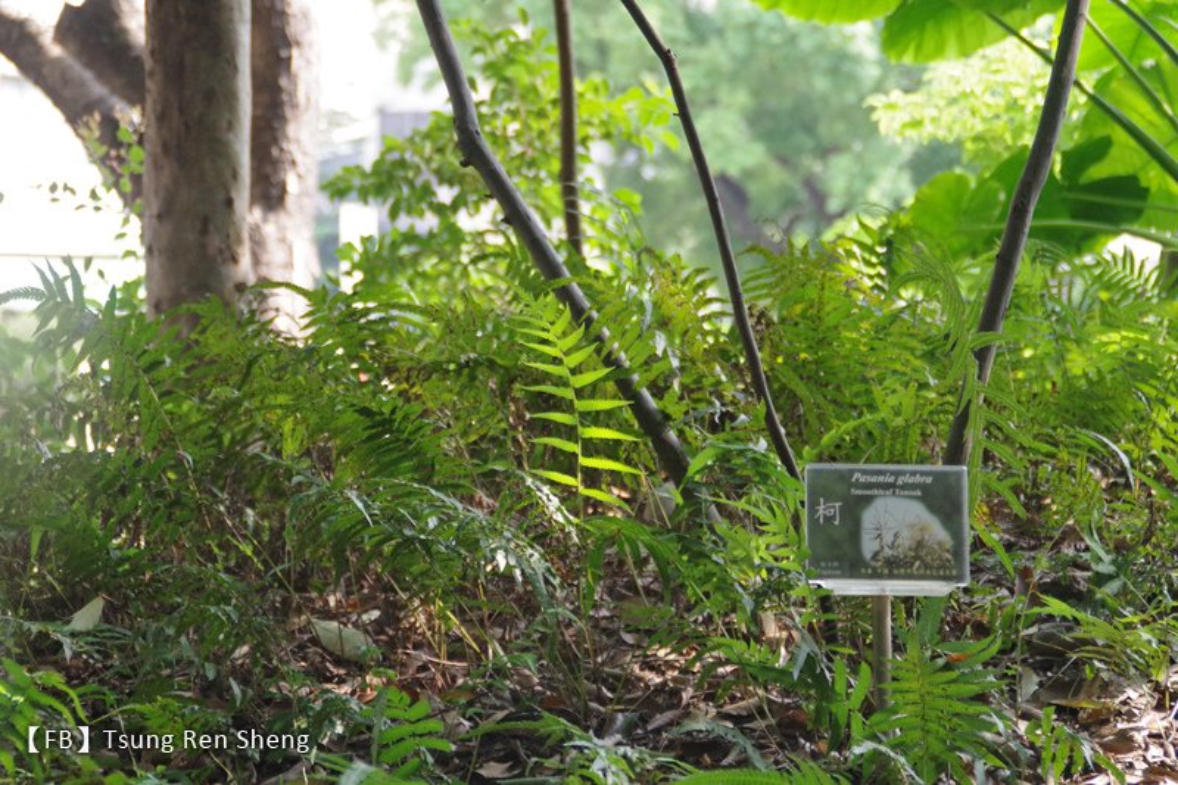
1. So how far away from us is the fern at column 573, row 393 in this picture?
~250 cm
